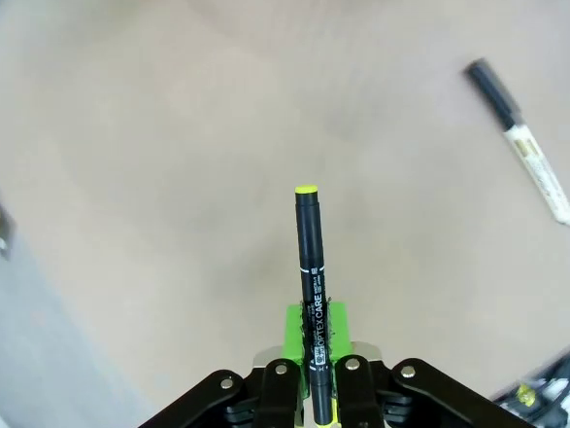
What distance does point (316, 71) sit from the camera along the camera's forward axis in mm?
217

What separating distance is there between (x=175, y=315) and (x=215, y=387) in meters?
0.207

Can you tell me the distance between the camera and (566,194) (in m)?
0.208

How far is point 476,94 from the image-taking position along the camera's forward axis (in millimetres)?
204

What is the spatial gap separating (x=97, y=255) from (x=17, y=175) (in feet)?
0.409

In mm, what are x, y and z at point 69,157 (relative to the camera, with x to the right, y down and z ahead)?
(-187, -52, 263)

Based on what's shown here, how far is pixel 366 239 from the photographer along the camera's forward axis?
0.797 feet

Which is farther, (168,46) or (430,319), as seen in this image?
(430,319)

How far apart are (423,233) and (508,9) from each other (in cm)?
17.8

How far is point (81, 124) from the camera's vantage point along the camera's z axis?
253 millimetres

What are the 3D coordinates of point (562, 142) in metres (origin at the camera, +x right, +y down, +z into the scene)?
(0.204, -0.057, 0.199)

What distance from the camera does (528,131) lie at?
0.202 m

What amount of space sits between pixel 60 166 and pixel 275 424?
0.289 meters

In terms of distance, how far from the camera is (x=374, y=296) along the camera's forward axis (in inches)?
9.97

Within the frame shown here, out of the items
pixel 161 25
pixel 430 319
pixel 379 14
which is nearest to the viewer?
pixel 379 14

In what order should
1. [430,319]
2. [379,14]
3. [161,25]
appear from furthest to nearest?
1. [430,319]
2. [161,25]
3. [379,14]

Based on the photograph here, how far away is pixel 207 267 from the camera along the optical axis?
269 mm

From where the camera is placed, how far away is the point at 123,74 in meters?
0.236

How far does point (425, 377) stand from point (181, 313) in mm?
237

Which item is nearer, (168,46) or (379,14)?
(379,14)

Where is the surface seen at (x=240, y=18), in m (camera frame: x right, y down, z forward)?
(-0.031, -0.133, 0.214)

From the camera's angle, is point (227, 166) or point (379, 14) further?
point (227, 166)

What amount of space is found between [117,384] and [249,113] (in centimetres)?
32.2
